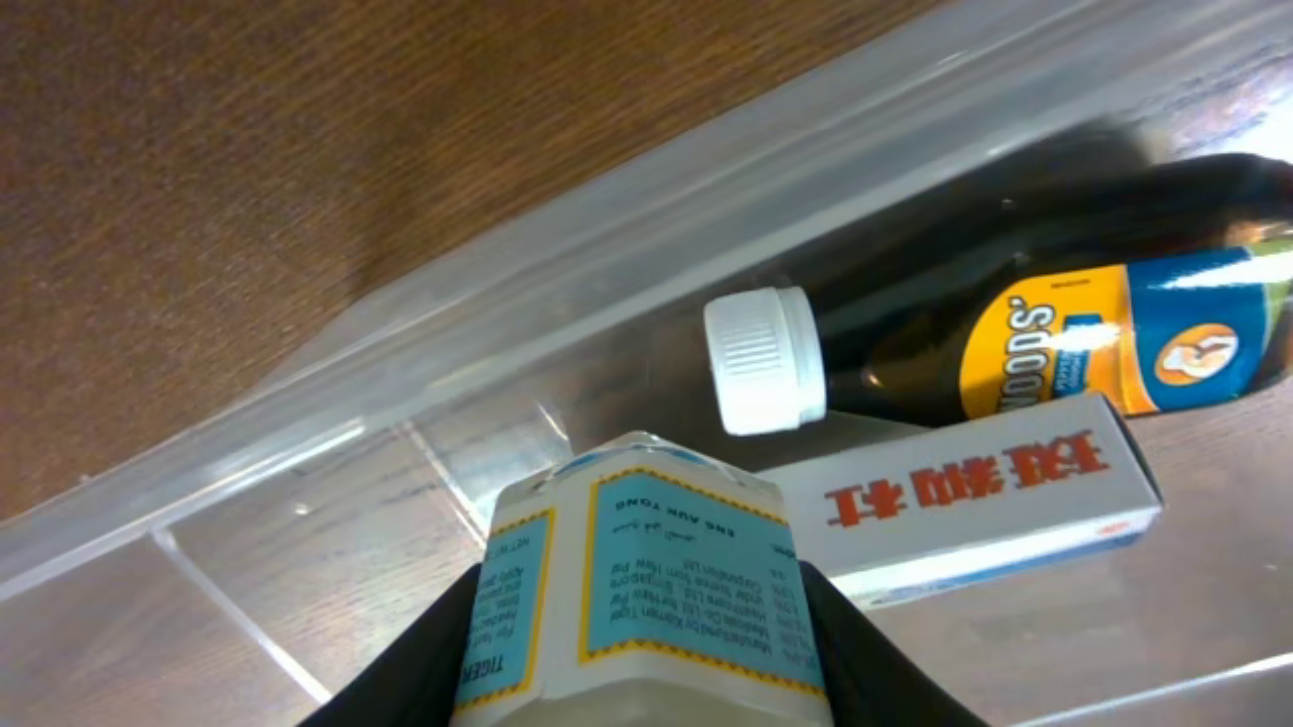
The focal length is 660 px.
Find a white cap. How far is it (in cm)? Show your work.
Pixel: (760, 330)
Edge pixels: (754, 290), (777, 428)
Span in pixels = √((777 - 754)² + (428 - 290)²) = 140 px
Actual span ≈ 2.8 cm
Distance from the camera = focal length × actual span / span in pixels = 660 × 2.8 / 140 = 13.2 cm
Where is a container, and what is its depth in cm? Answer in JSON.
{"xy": [223, 574], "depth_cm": 20.2}
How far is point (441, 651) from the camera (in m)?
0.07
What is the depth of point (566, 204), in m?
0.15
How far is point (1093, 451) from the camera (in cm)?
11.5
